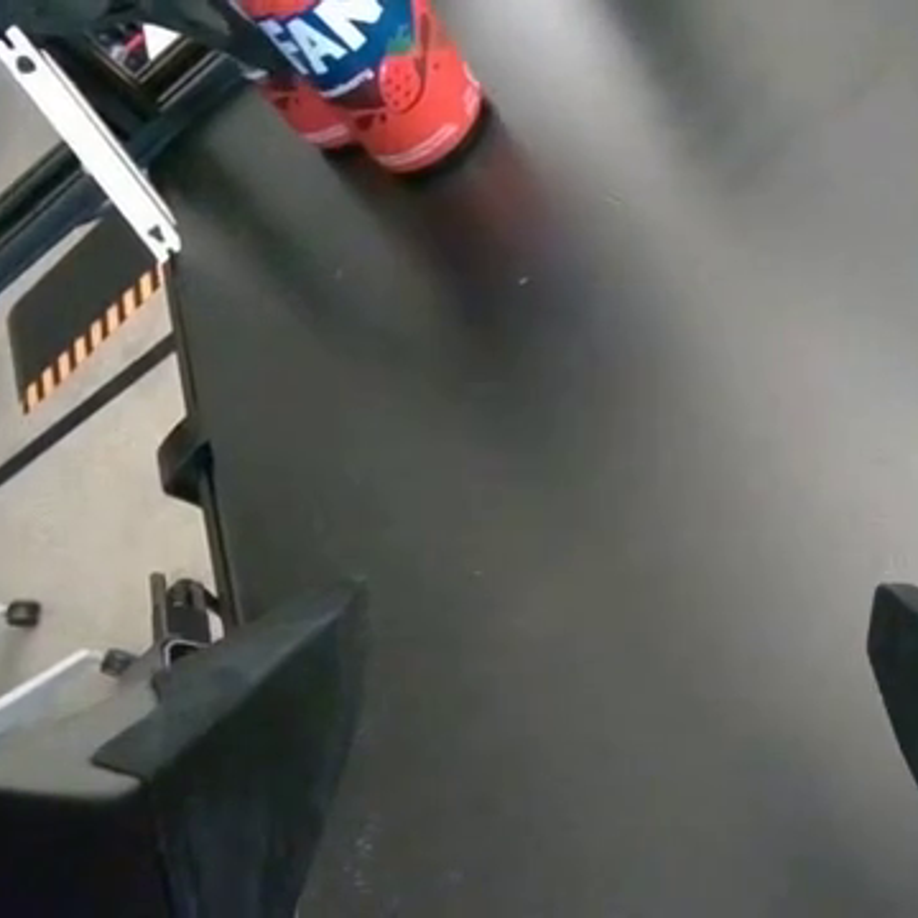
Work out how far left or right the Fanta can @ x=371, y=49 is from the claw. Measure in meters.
Left: 0.09 m.
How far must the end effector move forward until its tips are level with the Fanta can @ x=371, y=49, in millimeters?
297 mm.
